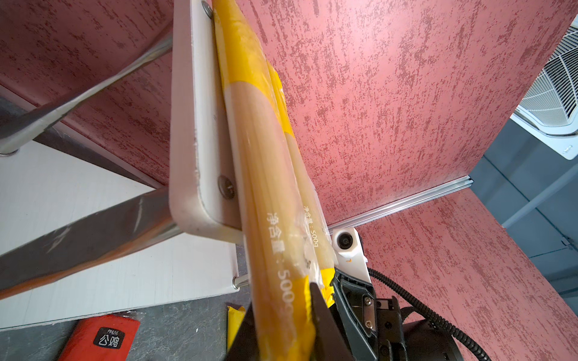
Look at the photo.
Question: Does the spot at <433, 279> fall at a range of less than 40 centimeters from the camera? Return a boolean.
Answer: false

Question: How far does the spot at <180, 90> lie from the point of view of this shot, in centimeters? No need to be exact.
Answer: about 11 centimeters

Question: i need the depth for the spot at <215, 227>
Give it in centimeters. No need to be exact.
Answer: about 9 centimeters

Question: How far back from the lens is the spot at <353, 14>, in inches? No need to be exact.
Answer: about 13 inches

